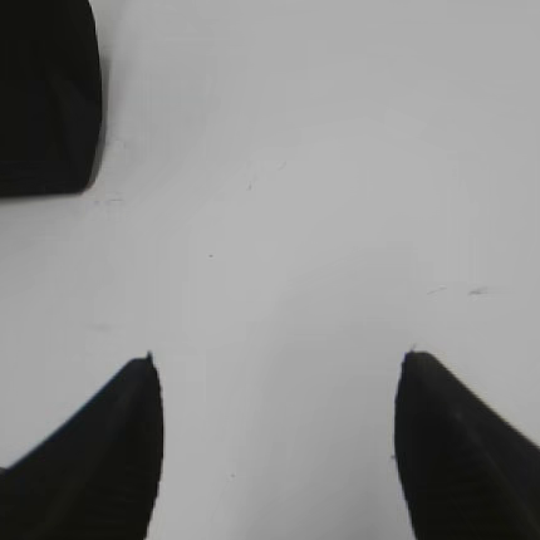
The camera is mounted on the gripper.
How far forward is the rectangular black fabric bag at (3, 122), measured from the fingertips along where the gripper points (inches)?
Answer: That'd be 10.7 inches.
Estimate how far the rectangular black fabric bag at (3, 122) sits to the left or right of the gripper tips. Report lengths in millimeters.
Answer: 158 millimeters to the left to line up with the rectangular black fabric bag at (3, 122).
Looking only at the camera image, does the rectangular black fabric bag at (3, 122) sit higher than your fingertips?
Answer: Yes.
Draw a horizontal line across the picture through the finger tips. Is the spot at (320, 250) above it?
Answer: Yes.
